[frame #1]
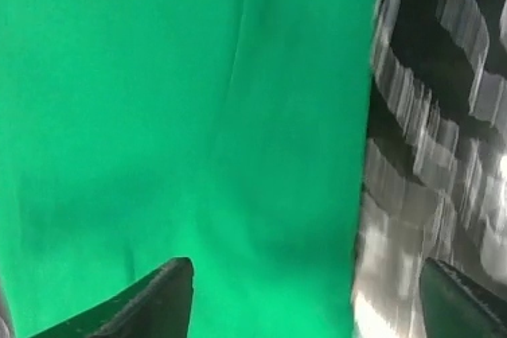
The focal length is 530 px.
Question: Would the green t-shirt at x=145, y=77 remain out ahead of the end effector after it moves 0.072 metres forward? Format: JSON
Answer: {"answer": true}

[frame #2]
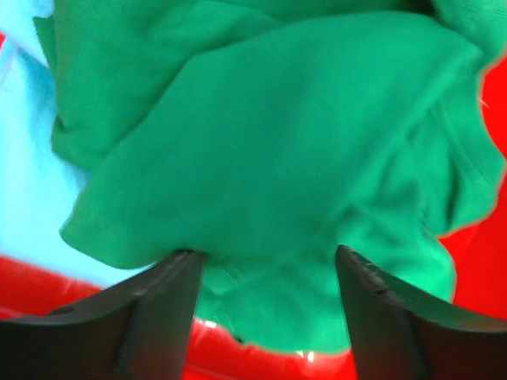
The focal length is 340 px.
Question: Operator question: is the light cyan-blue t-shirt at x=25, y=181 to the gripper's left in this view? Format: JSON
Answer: {"answer": true}

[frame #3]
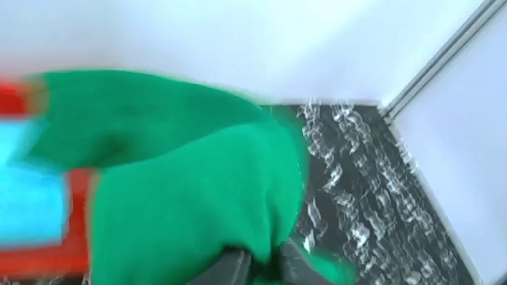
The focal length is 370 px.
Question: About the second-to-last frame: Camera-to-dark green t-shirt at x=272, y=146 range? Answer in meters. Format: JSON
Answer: {"answer_m": 0.123}

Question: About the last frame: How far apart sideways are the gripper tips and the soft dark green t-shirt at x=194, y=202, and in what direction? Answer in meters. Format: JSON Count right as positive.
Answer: {"right_m": -0.025}

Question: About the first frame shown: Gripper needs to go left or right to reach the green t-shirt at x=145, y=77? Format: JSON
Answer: {"answer": "left"}

